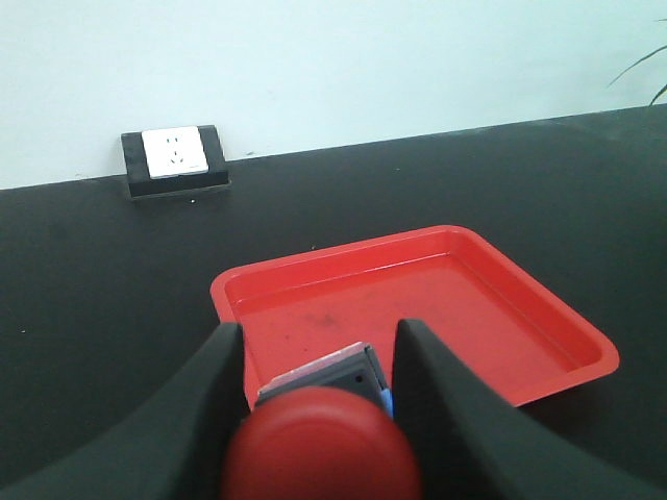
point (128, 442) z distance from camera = 7.1cm
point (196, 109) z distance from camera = 83.6cm
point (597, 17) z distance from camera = 103.1cm
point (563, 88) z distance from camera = 109.8cm
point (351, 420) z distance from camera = 9.0cm
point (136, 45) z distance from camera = 75.6cm
